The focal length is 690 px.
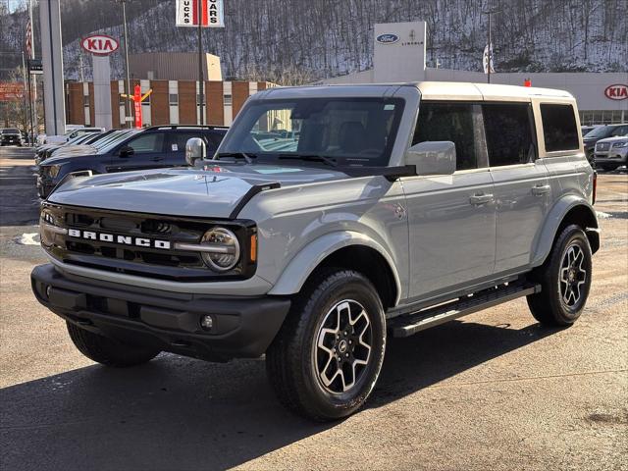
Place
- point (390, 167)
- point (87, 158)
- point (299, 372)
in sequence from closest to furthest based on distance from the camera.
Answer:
point (299, 372) < point (390, 167) < point (87, 158)

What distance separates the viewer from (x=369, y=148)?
477 cm

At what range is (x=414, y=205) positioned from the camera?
4.58 metres

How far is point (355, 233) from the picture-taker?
13.6ft

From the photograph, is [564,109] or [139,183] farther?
[564,109]

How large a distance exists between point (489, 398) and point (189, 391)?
2.00 metres

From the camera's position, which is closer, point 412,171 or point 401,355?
point 412,171

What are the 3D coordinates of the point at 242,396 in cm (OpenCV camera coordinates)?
(-47, 107, 460)

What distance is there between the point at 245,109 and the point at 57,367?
2.49m

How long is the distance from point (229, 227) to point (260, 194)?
27 cm

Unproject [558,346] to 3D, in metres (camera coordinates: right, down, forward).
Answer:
(2.02, 0.92, 5.74)

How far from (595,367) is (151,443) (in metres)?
3.30

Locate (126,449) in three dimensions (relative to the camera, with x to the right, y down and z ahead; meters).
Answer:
(-1.02, 1.17, 3.79)

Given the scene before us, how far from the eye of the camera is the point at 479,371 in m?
5.17

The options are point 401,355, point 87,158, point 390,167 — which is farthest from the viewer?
point 87,158

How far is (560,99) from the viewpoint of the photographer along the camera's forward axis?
6375 mm

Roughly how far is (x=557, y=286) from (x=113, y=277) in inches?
153

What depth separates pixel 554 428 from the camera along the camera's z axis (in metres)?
4.14

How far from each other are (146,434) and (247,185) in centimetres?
154

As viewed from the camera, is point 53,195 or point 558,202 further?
point 558,202

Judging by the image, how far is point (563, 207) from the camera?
6000 mm

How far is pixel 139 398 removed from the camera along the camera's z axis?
4555mm

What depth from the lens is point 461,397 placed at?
4617 millimetres
